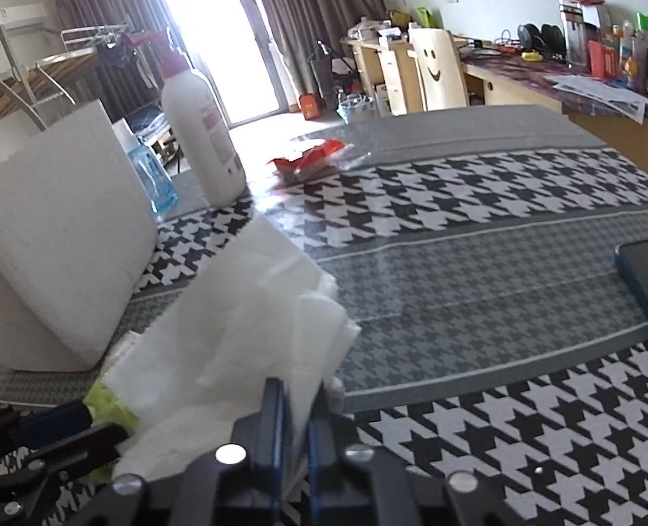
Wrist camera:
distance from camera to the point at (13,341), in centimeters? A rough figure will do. It's 18 centimeters away.
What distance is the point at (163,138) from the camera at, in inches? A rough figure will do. Maybe 117 inches.
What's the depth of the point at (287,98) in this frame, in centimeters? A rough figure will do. Roughly 350 centimeters from the viewpoint.
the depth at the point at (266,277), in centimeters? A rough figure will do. Looks like 14 centimeters.
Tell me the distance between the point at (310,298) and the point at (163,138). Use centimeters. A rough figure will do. I get 352 centimeters.
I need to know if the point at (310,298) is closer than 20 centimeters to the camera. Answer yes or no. yes
